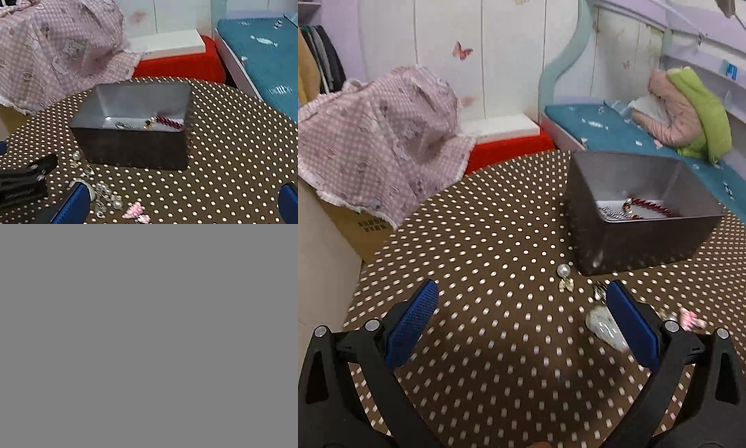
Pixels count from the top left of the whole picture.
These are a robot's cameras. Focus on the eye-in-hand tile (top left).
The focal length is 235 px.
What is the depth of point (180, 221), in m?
0.234
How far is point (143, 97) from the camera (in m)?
0.334
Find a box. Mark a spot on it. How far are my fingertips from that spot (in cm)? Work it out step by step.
Where the fingertips would meet: pixel (185, 183), depth ≈ 12.9 cm
Box: pixel (134, 145), depth ≈ 26.3 cm
Ahead = object depth - fingertip depth = 26.3 - 12.9 = 13.4 cm
Right of the fingertips ≈ -5.6 cm
Down from the fingertips ≈ -0.7 cm
Distance = √(ahead² + right² + down²) = √(13.4² + (-5.6)² + (-0.7)²) = 14.5 cm
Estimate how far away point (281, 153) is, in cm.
29.0
